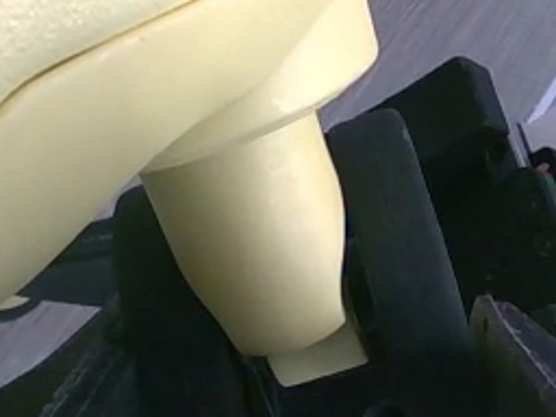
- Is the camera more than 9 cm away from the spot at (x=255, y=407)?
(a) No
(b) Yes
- b
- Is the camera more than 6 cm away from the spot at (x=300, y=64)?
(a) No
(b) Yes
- b
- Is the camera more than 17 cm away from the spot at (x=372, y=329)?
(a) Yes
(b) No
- b
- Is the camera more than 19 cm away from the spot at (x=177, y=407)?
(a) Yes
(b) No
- b
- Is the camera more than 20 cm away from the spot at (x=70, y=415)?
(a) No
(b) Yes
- a
